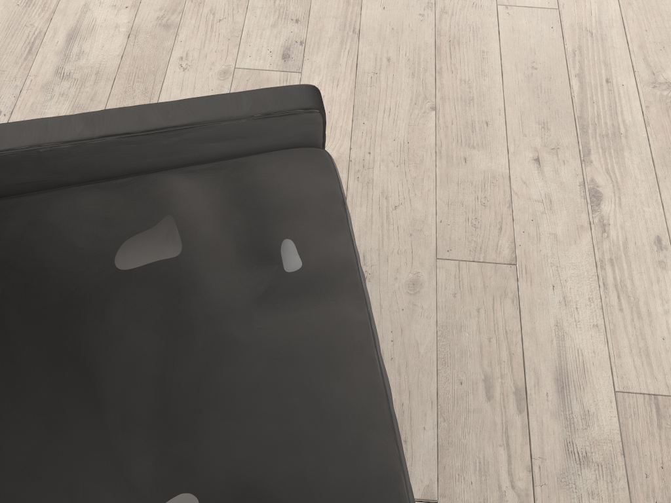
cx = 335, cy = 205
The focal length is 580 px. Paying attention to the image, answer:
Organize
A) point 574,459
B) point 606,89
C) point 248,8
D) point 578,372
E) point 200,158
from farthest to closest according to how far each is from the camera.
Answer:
point 248,8
point 606,89
point 578,372
point 574,459
point 200,158

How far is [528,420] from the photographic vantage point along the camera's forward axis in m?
1.38

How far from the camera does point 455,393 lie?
141 cm

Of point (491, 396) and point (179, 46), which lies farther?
point (179, 46)

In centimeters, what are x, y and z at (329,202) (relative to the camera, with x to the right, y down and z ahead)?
(-1, 0, 107)

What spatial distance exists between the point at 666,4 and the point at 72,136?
2.02 meters

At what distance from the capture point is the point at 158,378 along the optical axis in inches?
35.9

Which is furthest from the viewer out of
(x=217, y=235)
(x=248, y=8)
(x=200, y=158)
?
(x=248, y=8)

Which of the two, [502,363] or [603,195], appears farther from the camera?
[603,195]

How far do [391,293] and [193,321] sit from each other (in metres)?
0.69

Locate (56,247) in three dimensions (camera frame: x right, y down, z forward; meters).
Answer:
(-0.49, 0.07, 1.02)

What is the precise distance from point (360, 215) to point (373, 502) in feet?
2.92

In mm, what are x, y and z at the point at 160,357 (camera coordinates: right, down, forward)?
(-280, 244, 925)

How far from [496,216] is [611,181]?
37cm

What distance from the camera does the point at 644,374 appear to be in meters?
1.44

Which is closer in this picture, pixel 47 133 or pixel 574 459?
pixel 47 133

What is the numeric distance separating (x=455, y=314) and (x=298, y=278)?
0.66 metres

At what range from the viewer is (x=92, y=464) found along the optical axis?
33.6 inches

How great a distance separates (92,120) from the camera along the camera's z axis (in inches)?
41.5

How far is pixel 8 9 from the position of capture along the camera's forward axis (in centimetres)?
198

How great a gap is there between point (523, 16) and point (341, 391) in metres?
1.59

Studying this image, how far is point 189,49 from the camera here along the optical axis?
1913mm

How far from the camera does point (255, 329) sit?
94cm
